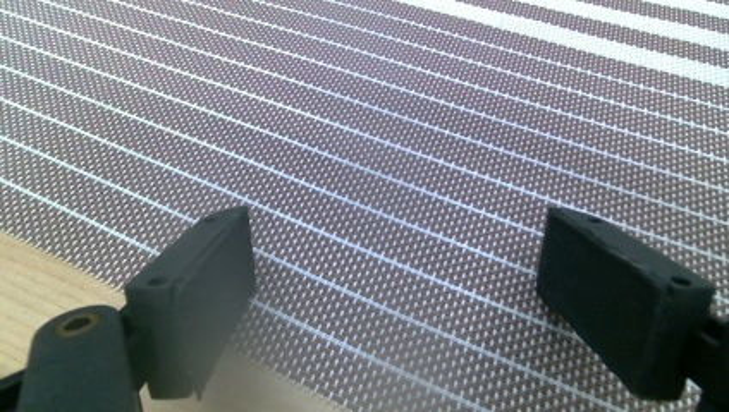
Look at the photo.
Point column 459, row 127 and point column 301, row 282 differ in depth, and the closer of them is point column 301, row 282.
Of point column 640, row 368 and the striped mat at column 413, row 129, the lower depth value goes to point column 640, row 368.
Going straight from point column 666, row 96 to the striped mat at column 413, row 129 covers 3.8 inches.
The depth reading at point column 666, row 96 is 5.4 inches.
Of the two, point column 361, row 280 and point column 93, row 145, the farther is point column 93, row 145.
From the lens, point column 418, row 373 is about 3.6 inches away.
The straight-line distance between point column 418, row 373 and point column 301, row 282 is 1.5 inches.
